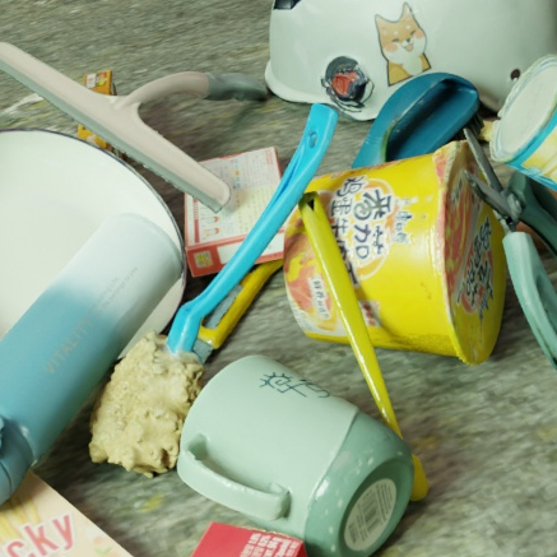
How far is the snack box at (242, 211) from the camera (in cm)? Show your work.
Edges: (214, 157), (214, 274)
Actual size parallel to the image plane: about 8.8 cm
Size in pixels = 274 - 157 = 117 px
Focal length: about 1170 px
Depth = focal length * actual size / size in pixels = 1170 * 8.8 / 117 = 88.0 cm
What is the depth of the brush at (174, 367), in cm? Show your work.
Edges: (317, 104), (138, 473)
Actual size parallel to the image plane: about 24.2 cm
Size in pixels = sqrt((317 - 138)^2 + (473 - 104)^2) = 410 px
Depth = focal length * actual size / size in pixels = 1170 * 24.2 / 410 = 69.1 cm
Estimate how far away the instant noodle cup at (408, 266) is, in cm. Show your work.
Edges: (282, 260), (506, 262)
Actual size parallel to the image plane: about 14.1 cm
Size in pixels = sqrt((506 - 282)^2 + (262 - 260)^2) = 224 px
Depth = focal length * actual size / size in pixels = 1170 * 14.1 / 224 = 73.6 cm
